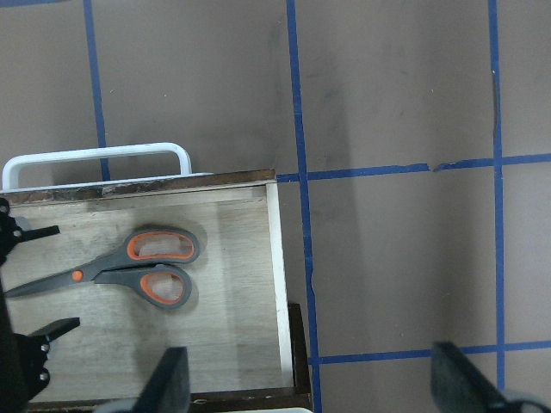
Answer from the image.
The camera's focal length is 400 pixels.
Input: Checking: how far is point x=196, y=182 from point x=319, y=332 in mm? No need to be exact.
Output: 288 mm.
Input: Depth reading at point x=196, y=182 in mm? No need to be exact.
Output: 318 mm.
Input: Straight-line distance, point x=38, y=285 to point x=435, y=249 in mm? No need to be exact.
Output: 443 mm.
